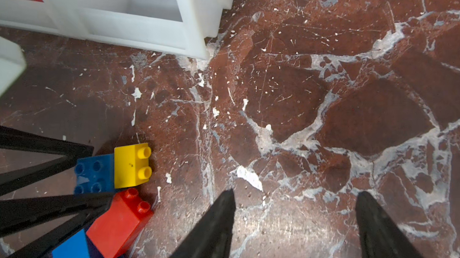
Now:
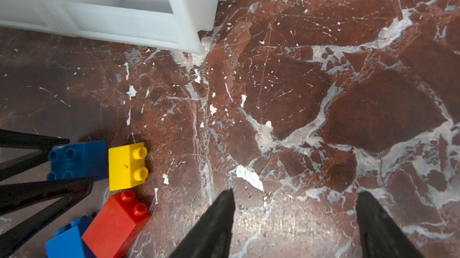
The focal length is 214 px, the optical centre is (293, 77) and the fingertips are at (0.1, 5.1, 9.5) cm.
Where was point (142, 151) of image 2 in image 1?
[147, 151]
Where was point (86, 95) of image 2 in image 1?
[92, 96]
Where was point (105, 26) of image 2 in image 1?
[115, 31]
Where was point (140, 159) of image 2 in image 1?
[145, 158]
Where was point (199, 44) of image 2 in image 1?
[205, 50]
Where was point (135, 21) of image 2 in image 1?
[144, 27]
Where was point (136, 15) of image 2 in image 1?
[146, 21]
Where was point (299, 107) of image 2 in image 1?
[298, 111]
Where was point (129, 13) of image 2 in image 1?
[139, 20]
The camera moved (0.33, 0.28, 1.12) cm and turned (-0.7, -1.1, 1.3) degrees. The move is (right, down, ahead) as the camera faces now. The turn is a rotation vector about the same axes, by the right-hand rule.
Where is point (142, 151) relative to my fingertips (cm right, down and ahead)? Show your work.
In image 1: (147, 151)
Lens distortion: small
Without the rotation = (147, 151) rotated by (0.7, 1.1, -1.3) degrees = (155, 150)
Disparity in x = 155 - 142 = 13 px
Pixels from centre = 155 - 293 = -138 px
Depth = (focal length × move right - pixels from centre × move ahead) / disparity = (214 × 0.33 - (-138) × 1.12) / 13 = (70.62 - (-154.56)) / 13 = 225.18 / 13 = 17.3 cm
Right of the camera ≈ -12.2 cm
Down from the camera ≈ 5.6 cm
Offset = (right, down, depth) - fingertips = (-12.2, 5.6, 17.3) - (0.1, 5.1, 9.5) = (-12.3, 0.5, 7.8) cm
Is that point where the fingertips would close? no
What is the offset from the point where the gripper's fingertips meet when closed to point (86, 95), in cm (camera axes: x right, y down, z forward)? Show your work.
In image 1: (92, 96)
Lens distortion: small, but non-square pixels can throw off triangulation
Depth ≈ 20.5 cm
Right of the camera ≈ -20.0 cm
Down from the camera ≈ 1.6 cm
Offset = (right, down, depth) - fingertips = (-20.0, 1.6, 20.5) - (0.1, 5.1, 9.5) = (-20.1, -3.5, 11.0) cm
Is that point where the fingertips would close? no
